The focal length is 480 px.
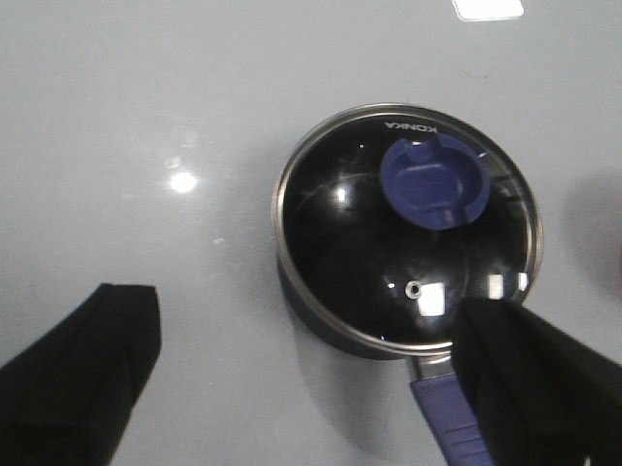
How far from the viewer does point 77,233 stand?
0.371 m

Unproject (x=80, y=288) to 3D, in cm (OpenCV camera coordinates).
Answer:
(-16.9, 4.0, 35.5)

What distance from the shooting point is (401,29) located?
48.5cm

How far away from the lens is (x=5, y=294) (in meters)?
0.348

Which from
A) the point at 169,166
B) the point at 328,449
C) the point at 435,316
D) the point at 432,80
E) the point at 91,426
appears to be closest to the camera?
the point at 91,426

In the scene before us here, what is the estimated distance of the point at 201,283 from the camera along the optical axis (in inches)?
14.34

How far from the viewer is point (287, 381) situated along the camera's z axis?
1.127 feet

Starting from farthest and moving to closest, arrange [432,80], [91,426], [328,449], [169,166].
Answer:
[432,80], [169,166], [328,449], [91,426]

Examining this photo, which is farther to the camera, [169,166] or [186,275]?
[169,166]

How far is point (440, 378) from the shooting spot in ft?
0.909

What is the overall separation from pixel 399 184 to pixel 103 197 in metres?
0.249

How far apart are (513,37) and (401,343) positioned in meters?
0.385

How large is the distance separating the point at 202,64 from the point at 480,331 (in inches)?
16.18

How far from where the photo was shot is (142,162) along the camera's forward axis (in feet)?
1.310

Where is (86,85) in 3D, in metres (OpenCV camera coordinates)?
(-0.200, -0.132, 0.422)

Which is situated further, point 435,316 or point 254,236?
point 254,236

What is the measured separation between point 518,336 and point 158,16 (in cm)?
47.2

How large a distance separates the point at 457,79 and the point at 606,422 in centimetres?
44.1

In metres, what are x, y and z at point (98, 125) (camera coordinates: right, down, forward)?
(-0.182, -0.093, 0.409)

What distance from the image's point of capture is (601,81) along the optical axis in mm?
483

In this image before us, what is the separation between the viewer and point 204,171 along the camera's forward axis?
1.318 ft

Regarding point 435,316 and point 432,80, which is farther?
point 432,80

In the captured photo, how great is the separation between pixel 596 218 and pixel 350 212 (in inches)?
10.18
